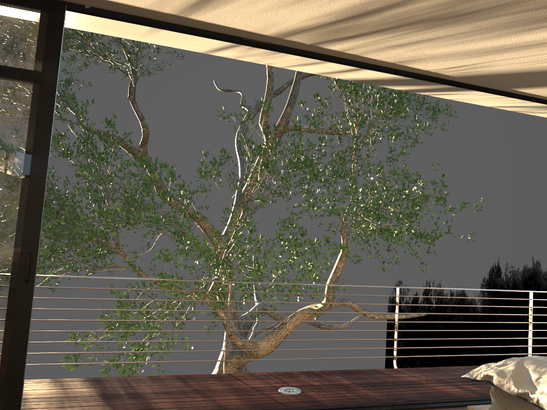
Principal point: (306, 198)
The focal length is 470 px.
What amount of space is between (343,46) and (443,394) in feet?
9.18

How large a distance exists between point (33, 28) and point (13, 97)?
0.43 m

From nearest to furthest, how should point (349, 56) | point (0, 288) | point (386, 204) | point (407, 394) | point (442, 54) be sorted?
point (0, 288)
point (442, 54)
point (349, 56)
point (407, 394)
point (386, 204)

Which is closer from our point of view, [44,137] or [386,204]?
[44,137]

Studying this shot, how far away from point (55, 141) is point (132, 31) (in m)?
5.83

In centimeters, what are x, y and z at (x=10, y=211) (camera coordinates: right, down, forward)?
(-167, 7, 266)

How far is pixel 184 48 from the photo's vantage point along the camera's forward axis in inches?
148

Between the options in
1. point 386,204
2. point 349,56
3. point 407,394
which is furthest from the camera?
point 386,204

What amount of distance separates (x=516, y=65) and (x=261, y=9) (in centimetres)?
169

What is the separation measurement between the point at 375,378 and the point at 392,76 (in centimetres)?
257

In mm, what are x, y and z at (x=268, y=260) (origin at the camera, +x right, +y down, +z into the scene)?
(-550, 912, 6902)

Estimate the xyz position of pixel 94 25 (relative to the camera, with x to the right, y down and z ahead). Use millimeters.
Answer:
(-1499, -1224, 3346)

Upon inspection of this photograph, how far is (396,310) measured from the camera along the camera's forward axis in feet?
15.1

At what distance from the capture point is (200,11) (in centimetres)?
271

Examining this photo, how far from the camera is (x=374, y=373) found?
4264 mm

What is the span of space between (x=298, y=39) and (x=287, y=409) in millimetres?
2475

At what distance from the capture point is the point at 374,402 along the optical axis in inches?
137

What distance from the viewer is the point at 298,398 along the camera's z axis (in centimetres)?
346

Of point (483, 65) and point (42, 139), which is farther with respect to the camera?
point (483, 65)

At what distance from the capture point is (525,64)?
9.91 ft

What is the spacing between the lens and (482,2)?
2.10m

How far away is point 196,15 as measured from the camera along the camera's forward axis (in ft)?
9.18

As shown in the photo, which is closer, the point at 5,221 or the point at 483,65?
the point at 5,221
